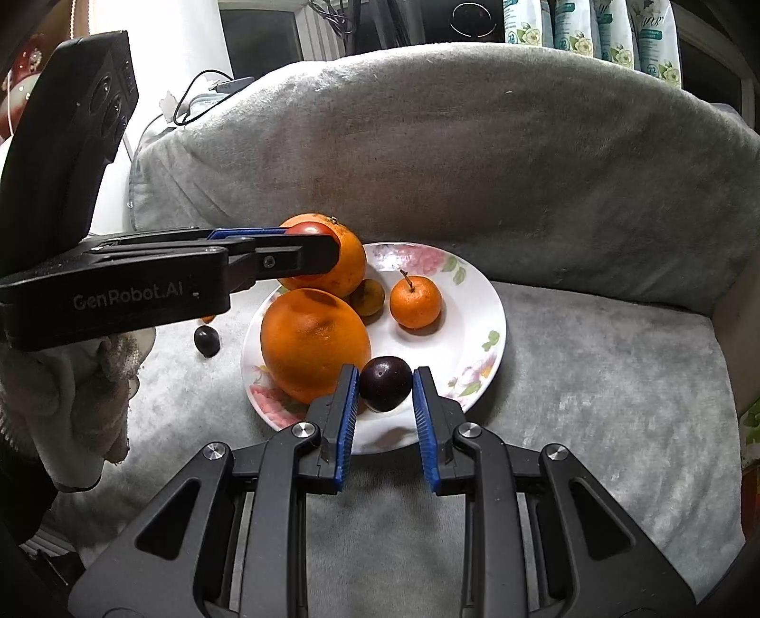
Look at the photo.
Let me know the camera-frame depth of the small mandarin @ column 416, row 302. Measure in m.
0.197
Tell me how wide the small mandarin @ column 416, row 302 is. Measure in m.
0.039
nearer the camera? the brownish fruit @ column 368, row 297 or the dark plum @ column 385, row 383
dark plum
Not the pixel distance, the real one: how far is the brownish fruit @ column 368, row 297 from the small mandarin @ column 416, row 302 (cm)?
4.0
